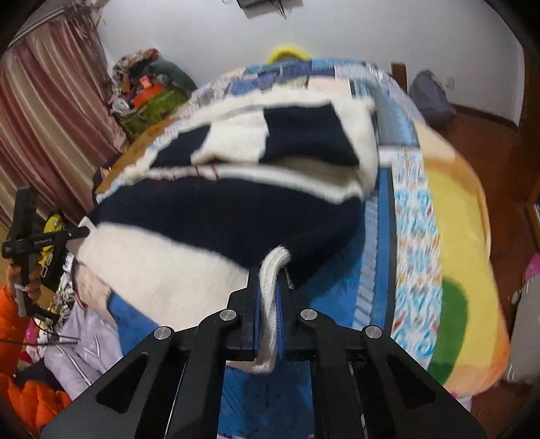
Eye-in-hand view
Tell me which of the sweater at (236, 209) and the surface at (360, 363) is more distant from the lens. The sweater at (236, 209)
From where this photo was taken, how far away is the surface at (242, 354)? About 6.5 centimeters
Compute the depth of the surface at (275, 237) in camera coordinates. About 14.9 centimeters
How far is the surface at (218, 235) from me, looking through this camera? About 15.4 centimeters
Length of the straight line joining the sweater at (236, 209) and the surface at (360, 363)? About 14.0 centimeters
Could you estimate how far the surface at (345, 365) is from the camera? About 5.0 centimeters
